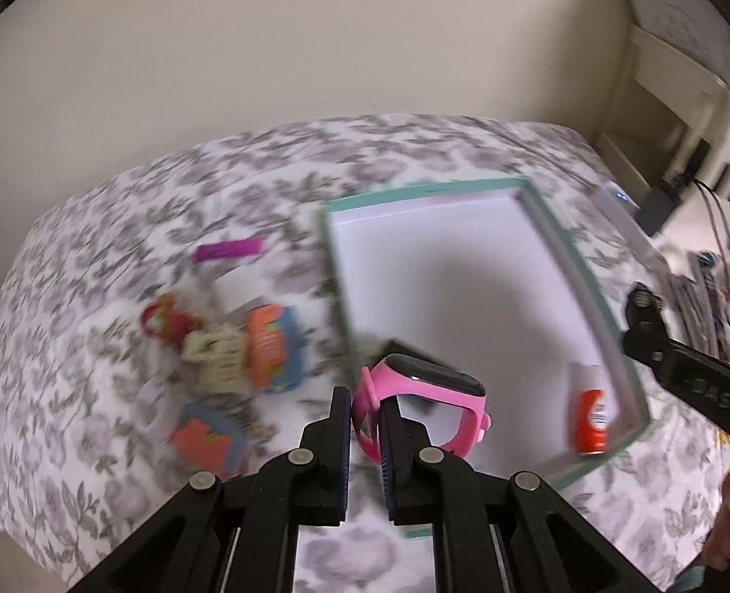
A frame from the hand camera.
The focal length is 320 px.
Which object has the greater depth, point [313, 309] or point [321, 202]?
(A) point [313, 309]
(B) point [321, 202]
(B)
Could you estimate how far point [484, 162] is from the camera?
(A) 227mm
(B) 369mm
(C) 601mm
(B)
I need to know which of point [325, 583] and point [399, 505] is farther from the camera.
(A) point [399, 505]
(B) point [325, 583]
(B)
Range to point [448, 130]?
(A) 2469mm
(B) 415mm
(C) 1363mm
(D) 752mm
(B)
Depth reading at point [518, 351]?
(A) 342mm
(B) 237mm
(C) 492mm
(B)
how far apart point [448, 130] and point [313, 309]
(A) 345mm
(B) 714mm
(A)
